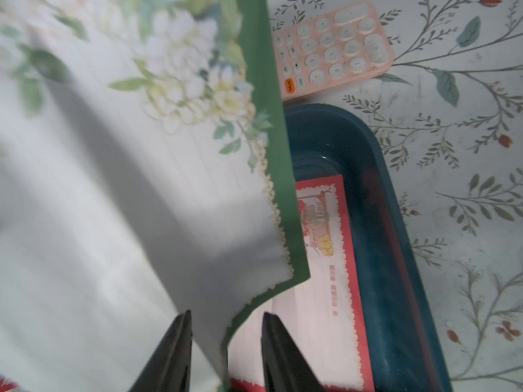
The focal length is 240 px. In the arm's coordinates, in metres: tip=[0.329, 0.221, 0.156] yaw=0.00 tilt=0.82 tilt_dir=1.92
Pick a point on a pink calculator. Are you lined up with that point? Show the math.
Pink calculator: pixel (334, 50)
Where the gripper would land if lowered vertically: (281, 296)
Error right in the image ≈ 0.070 m
Error up in the image ≈ 0.228 m
Image right, in the arm's axes = (cos(yaw), sin(yaw)) = (cos(0.00), sin(0.00)) = (1.000, 0.000)
Image up, in the arm's axes = (-sin(yaw), cos(yaw)) = (0.000, 1.000)
Move = error right × image right + error up × image up = 0.070 × (1.000, 0.000) + 0.228 × (0.000, 1.000) = (0.070, 0.228) m
Goal = tip + move = (0.329, 0.221) + (0.070, 0.228) = (0.399, 0.449) m
Distance to move = √(0.070² + 0.228²) = 0.239 m
Lined up (within 0.02 m)? 0.239 ≥ 0.02, so no
